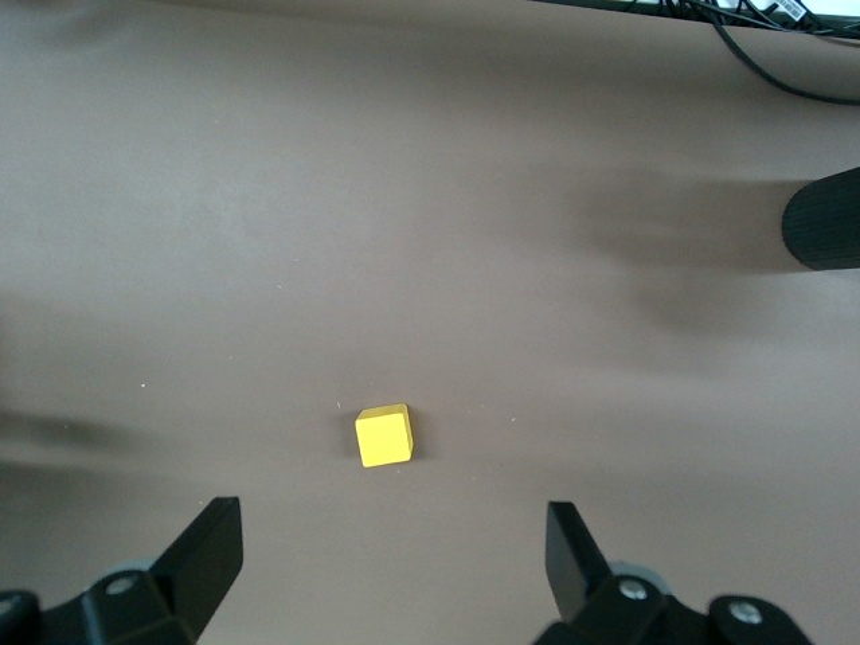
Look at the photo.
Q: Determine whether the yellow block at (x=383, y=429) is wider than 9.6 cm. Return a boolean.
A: false
